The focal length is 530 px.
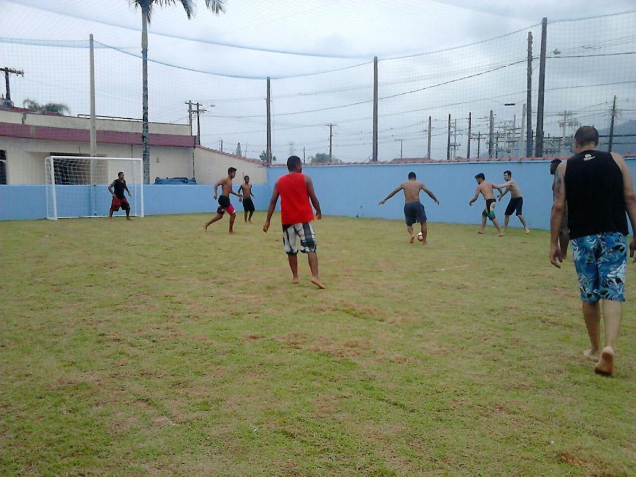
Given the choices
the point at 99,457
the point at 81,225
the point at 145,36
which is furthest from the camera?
the point at 145,36

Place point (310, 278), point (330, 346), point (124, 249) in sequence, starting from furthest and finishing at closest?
point (124, 249) > point (310, 278) > point (330, 346)

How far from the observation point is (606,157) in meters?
4.18

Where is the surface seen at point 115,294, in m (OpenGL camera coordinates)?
(-2.58, -0.71, -6.75)

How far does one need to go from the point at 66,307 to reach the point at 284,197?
307 centimetres

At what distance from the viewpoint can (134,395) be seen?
3.65m

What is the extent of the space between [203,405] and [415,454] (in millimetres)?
1412

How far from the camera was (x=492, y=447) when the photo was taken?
2939 mm

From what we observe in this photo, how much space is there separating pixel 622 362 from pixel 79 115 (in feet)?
117

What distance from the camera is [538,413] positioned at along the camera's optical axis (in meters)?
3.38

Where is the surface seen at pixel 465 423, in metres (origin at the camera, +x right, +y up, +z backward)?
(0.90, -1.13, -3.22)

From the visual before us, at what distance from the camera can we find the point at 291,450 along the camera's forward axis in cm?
290

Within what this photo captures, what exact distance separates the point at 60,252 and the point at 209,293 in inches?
197

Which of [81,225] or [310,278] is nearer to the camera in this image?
[310,278]

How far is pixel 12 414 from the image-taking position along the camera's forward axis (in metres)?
3.31

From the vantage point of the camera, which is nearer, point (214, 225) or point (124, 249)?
point (124, 249)

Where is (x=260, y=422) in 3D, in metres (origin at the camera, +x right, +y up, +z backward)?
(-0.35, -1.12, -3.23)

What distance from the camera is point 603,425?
3.21m

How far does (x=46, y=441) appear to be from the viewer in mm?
2984

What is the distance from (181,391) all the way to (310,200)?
445 cm

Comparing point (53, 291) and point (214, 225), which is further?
point (214, 225)

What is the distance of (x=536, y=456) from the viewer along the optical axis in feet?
9.36

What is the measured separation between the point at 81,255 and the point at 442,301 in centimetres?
687
